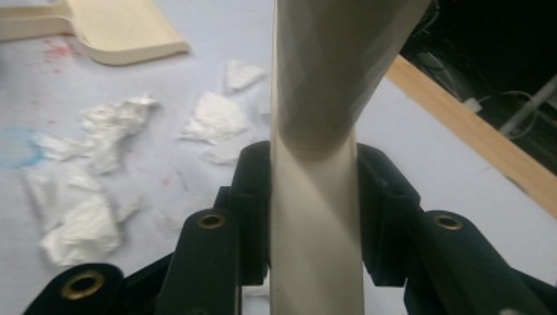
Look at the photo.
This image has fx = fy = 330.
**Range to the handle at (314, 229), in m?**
Around 0.087 meters.

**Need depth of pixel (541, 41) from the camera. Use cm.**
About 132.5 centimeters.

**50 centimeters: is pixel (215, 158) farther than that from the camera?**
No

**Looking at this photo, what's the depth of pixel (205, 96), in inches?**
Close to 13.0 inches.

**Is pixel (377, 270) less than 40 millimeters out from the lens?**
No

